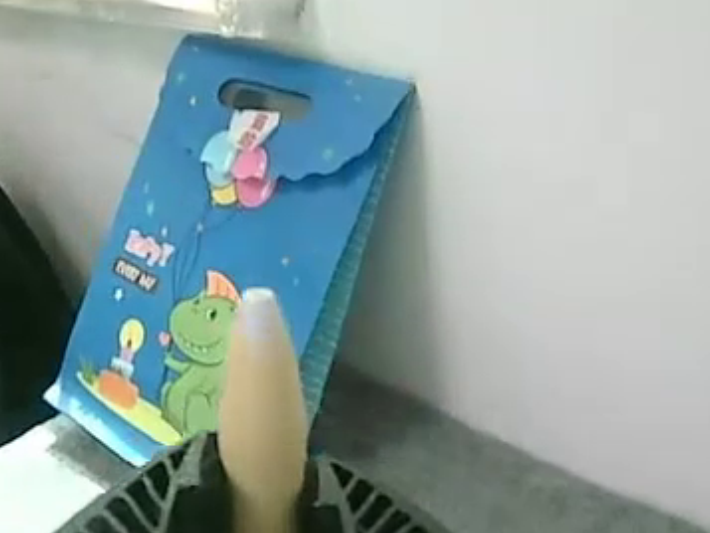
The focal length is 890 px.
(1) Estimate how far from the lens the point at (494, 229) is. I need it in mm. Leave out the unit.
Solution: 493
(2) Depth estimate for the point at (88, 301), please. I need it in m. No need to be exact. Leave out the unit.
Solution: 0.60
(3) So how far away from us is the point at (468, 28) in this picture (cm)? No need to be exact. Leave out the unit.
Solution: 45
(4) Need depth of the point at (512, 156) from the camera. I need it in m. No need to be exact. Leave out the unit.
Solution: 0.46
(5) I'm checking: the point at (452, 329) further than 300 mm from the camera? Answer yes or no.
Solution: Yes.
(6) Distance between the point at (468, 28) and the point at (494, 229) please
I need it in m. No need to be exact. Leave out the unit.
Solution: 0.11
